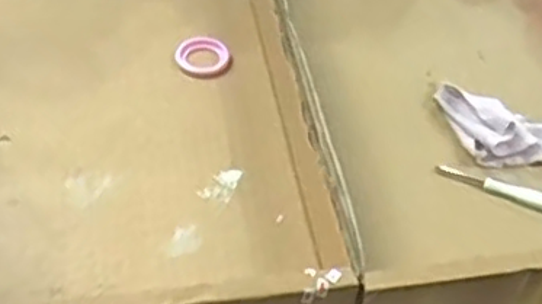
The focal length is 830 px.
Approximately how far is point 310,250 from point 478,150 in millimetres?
134

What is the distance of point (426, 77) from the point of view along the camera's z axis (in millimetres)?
597

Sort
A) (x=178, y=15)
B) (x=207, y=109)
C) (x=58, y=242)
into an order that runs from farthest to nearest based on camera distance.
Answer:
(x=178, y=15)
(x=207, y=109)
(x=58, y=242)

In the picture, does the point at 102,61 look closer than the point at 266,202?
No

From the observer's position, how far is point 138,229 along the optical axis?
49.1cm

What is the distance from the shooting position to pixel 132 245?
1.587 feet

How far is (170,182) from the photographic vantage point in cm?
51.4

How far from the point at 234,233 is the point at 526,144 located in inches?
7.89

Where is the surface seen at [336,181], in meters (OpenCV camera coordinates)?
(0.036, 0.016, 0.459)

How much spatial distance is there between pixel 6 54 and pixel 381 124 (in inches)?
10.50

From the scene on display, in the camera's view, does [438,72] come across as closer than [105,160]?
No

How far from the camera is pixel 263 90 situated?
0.570 metres

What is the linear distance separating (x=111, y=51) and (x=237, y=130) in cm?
11.9

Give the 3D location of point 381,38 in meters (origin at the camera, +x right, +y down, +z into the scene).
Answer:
(0.084, -0.086, 0.626)

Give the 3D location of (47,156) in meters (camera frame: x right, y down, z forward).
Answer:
(-0.140, 0.003, 0.523)

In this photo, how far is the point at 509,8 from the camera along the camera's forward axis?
2.172 feet

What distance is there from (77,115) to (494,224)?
275 millimetres

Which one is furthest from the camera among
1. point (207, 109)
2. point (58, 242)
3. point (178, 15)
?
point (178, 15)

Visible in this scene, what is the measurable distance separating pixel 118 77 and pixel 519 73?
29.2cm

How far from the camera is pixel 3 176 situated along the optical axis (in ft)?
1.672

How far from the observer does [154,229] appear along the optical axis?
19.35 inches

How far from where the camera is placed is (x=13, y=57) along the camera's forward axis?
0.584m

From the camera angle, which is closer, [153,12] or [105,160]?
[105,160]
